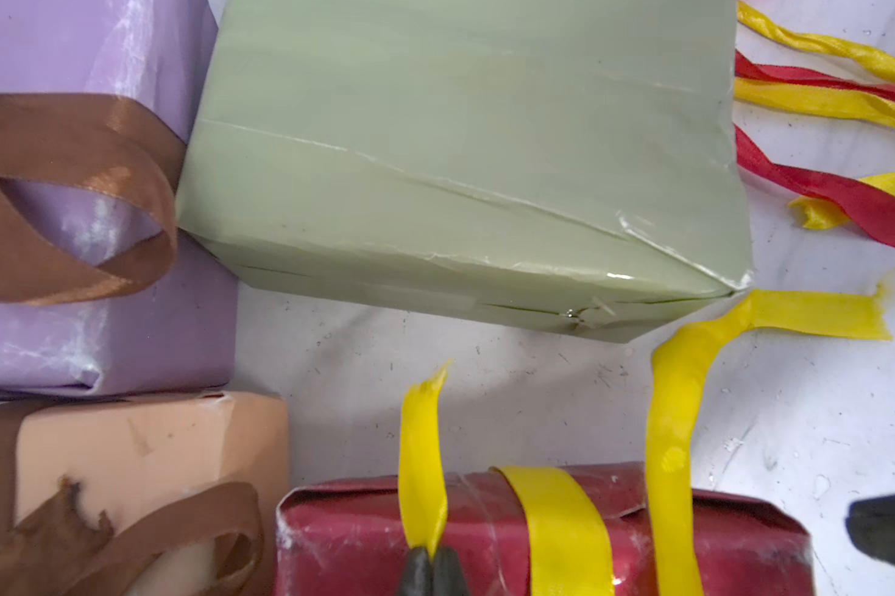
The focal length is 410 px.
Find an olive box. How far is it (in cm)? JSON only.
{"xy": [465, 136], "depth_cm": 12.6}
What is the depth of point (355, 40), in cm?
13.3
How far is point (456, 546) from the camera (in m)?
0.098
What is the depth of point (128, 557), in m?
0.096
